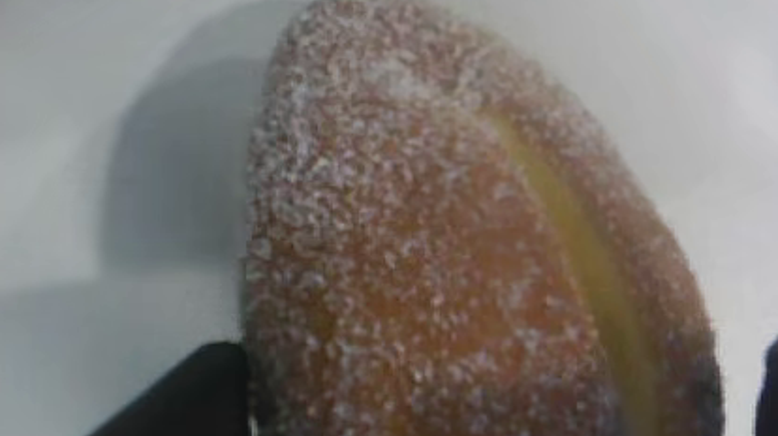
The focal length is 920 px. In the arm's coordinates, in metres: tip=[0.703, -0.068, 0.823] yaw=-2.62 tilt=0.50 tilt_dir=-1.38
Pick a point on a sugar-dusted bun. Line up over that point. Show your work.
Sugar-dusted bun: at (470, 344)
Where the gripper would land: (505, 406)
Error right in the image ≈ -0.008 m
Error up in the image ≈ 0.009 m
Image right, in the arm's axes = (cos(yaw), sin(yaw)) = (cos(-2.62), sin(-2.62)) = (-0.867, -0.498)
Image up, in the arm's axes = (-sin(yaw), cos(yaw)) = (0.498, -0.867)
Move = error right × image right + error up × image up = -0.008 × (-0.867, -0.498) + 0.009 × (0.498, -0.867) = (0.011, -0.004) m
New position = tip + move = (0.703, -0.068) + (0.011, -0.004) = (0.714, -0.072) m
Distance to move = √(0.011² + (-0.004)²) = 0.012 m
Lined up before moving (within 0.02 m)? 0.012 < 0.02, so yes
